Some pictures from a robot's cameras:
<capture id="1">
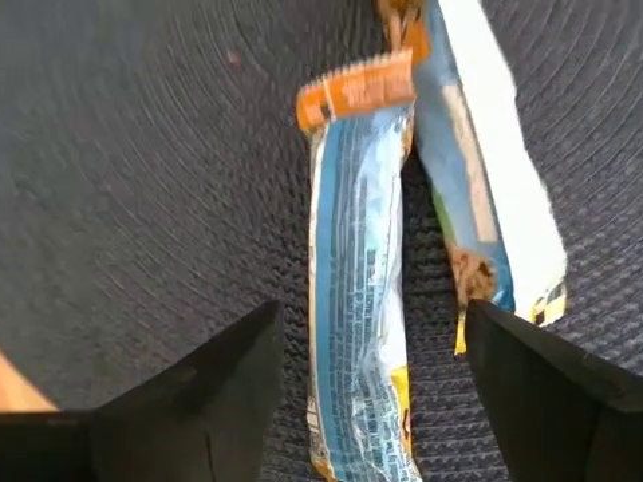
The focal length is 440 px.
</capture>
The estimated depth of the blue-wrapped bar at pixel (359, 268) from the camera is 117 mm.
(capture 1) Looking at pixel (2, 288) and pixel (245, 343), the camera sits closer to pixel (245, 343).
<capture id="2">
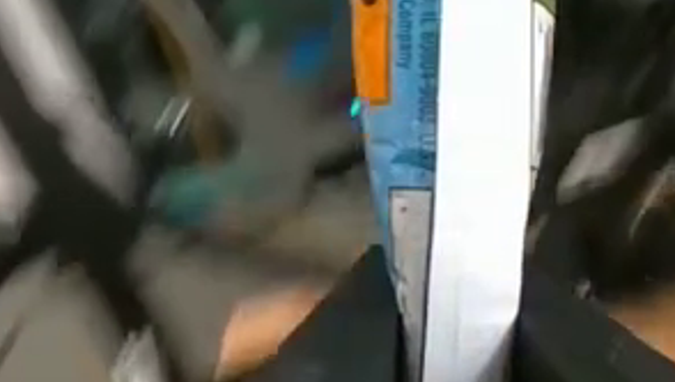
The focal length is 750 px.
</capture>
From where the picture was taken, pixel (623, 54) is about 381 mm away.
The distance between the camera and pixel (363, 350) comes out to 72 mm.
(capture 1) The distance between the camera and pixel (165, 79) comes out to 154 mm.
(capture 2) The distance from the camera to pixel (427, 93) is 83 mm.
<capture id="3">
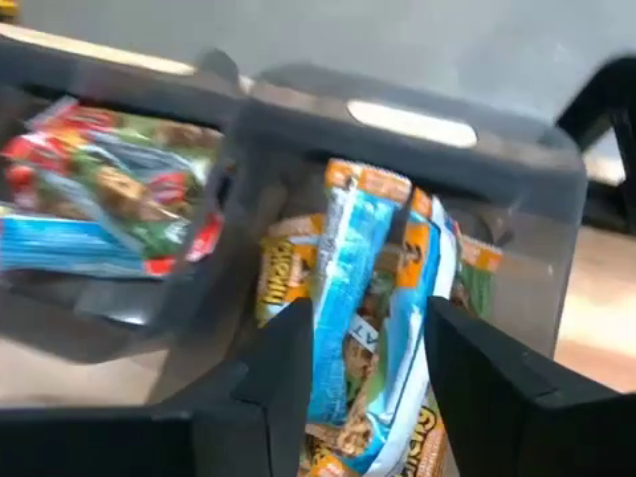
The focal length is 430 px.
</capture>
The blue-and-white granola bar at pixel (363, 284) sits 182 mm from the camera.
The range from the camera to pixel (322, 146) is 211 mm.
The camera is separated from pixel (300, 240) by 199 mm.
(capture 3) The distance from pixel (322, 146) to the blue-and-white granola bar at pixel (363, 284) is 73 mm.
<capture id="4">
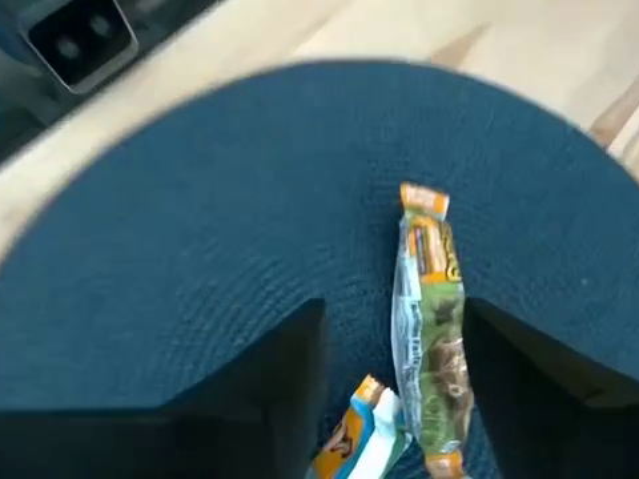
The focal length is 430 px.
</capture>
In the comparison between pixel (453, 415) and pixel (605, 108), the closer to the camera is pixel (453, 415).
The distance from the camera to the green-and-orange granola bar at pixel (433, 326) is 188 mm.
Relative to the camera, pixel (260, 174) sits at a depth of 226 mm.
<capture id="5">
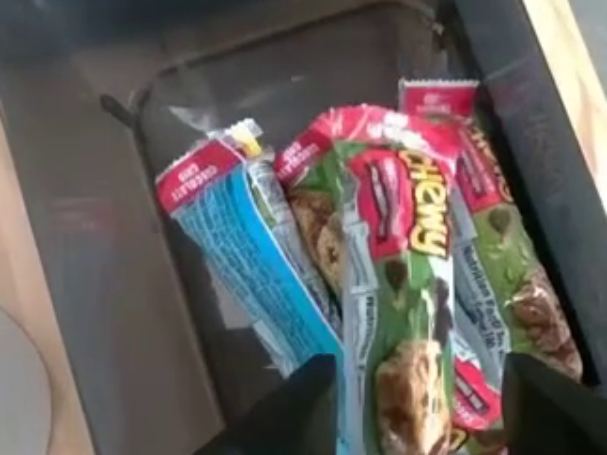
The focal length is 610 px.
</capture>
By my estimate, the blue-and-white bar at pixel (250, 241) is 188 mm from the camera.
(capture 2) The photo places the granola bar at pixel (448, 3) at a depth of 81 mm.
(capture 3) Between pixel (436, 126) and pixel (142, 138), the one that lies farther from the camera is pixel (142, 138).
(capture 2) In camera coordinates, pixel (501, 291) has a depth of 81 mm.
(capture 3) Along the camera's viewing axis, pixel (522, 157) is 191 mm out.
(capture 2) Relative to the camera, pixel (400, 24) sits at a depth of 85 mm.
